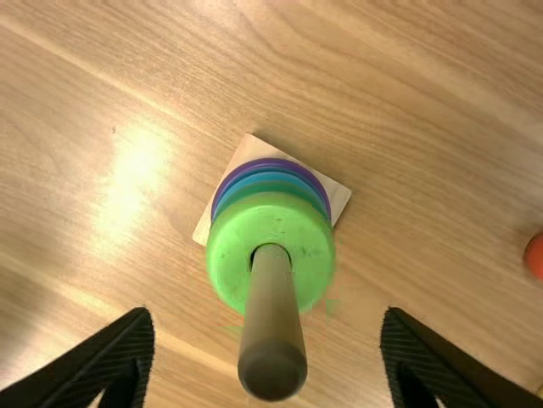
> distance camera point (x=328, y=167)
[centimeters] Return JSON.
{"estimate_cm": 24.0}
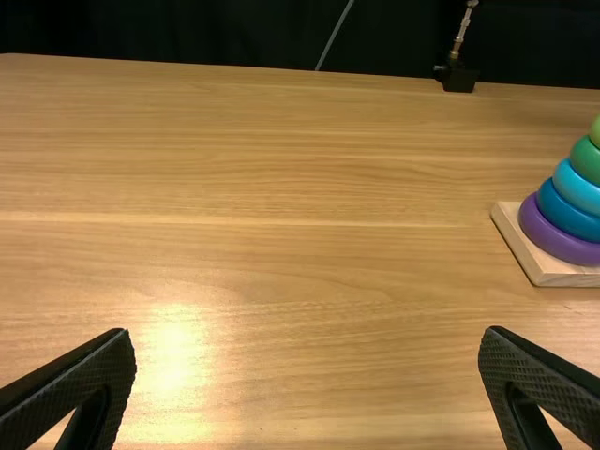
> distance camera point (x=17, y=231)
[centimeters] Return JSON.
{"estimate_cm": 28.2}
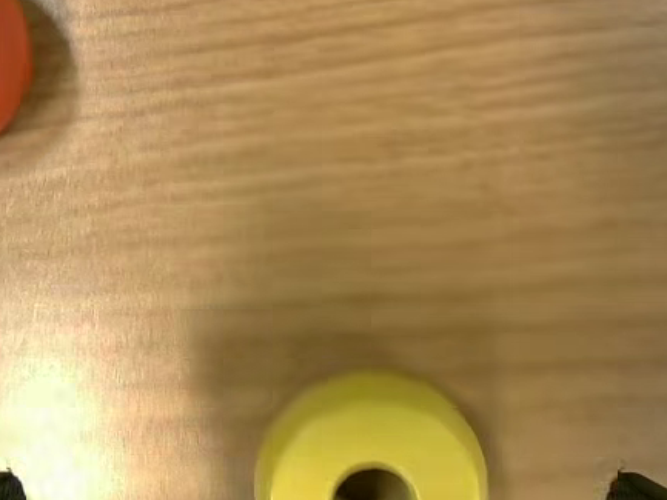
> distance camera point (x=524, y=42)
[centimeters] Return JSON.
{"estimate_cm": 13.3}
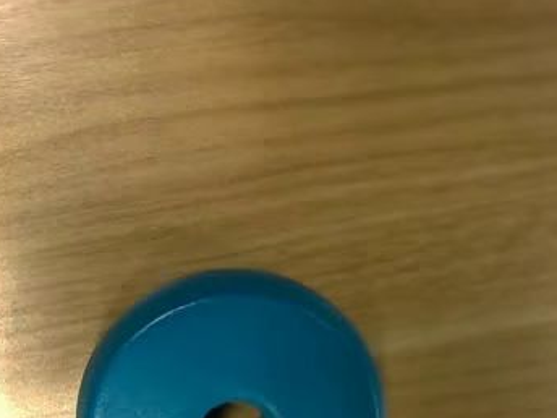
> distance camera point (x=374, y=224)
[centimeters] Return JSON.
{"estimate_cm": 14.9}
